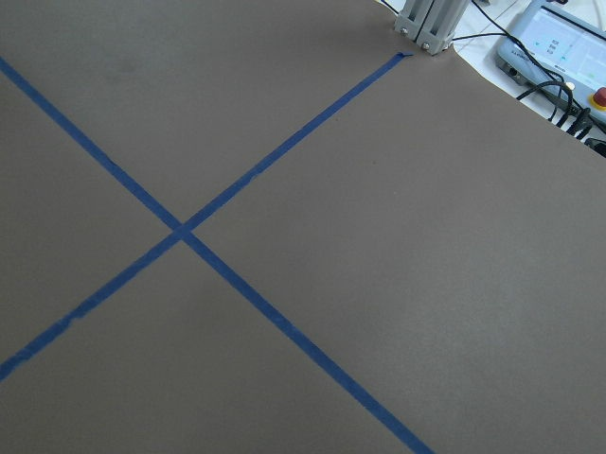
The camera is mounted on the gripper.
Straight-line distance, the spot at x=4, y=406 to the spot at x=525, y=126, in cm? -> 55.0 centimetres
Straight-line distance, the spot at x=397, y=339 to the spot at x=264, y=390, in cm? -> 11.2 centimetres
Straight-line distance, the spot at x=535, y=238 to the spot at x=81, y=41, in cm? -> 49.8 centimetres
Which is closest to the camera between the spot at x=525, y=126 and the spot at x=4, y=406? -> the spot at x=4, y=406
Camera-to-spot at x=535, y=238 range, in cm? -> 42.4 centimetres
